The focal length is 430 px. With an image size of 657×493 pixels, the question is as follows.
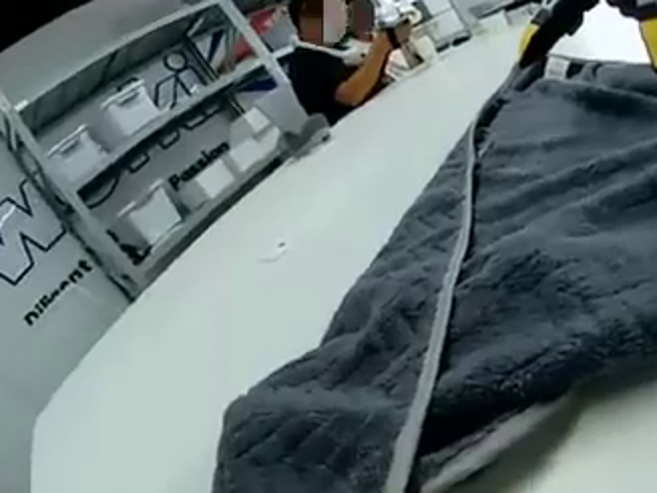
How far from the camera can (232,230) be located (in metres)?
0.840

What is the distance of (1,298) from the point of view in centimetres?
191.9

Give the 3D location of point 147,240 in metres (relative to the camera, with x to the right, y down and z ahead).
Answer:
(-0.982, -0.066, 2.176)

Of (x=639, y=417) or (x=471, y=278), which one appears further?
(x=471, y=278)

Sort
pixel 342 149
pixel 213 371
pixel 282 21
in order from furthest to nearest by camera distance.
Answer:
1. pixel 282 21
2. pixel 342 149
3. pixel 213 371

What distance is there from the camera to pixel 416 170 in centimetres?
47.4

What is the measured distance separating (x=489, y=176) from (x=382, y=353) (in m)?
0.216

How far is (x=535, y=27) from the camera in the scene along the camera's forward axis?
0.327m

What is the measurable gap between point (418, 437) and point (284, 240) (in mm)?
425

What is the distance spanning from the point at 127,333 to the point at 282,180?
1.589 ft

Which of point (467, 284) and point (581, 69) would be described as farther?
point (581, 69)

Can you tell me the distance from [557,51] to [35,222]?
2.633m

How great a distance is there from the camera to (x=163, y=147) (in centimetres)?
273.5

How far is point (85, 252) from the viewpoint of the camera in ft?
7.587

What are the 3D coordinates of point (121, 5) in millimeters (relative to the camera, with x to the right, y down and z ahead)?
(-1575, -1941, 2601)

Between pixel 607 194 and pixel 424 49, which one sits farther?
pixel 424 49

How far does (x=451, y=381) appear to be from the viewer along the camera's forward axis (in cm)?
15.1

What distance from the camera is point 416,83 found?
3.779ft

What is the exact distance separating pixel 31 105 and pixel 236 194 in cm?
152.3

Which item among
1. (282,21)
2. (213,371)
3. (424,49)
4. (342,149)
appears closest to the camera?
(213,371)

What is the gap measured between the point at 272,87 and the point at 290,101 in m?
1.432

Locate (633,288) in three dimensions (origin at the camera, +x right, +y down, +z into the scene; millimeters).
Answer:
(128, 11, 144)

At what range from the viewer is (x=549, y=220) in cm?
22.4
